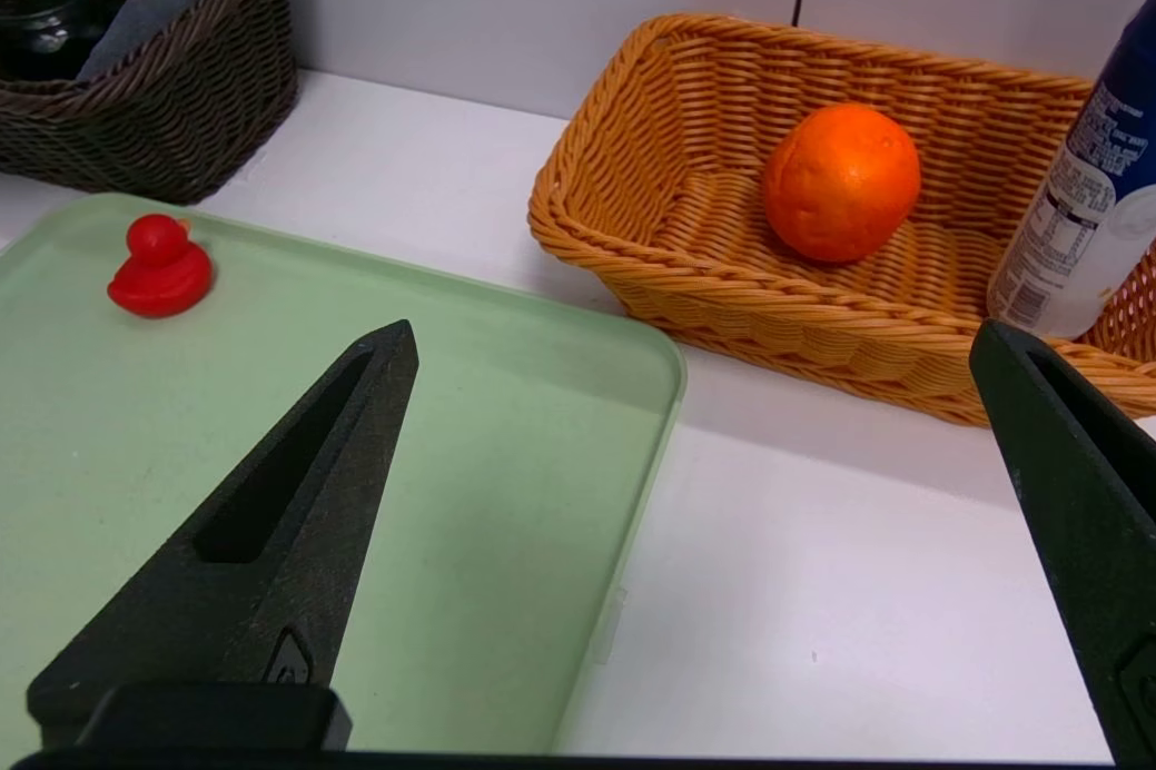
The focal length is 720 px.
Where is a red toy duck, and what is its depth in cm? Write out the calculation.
Location: (160, 284)
Endpoints: (147, 317), (183, 219)
Size in the image = √((183 − 147)² + (317 − 219)²) = 104 px
Actual size ≈ 5.4 cm
Depth = focal length × actual size / size in the image = 720 × 5.4 / 104 = 37.4 cm
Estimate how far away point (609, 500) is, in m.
0.314
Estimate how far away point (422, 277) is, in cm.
38.2
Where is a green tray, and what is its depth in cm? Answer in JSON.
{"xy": [91, 410], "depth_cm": 34.2}
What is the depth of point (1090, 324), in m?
0.332
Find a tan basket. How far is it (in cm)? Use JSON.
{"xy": [645, 204], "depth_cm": 39.1}
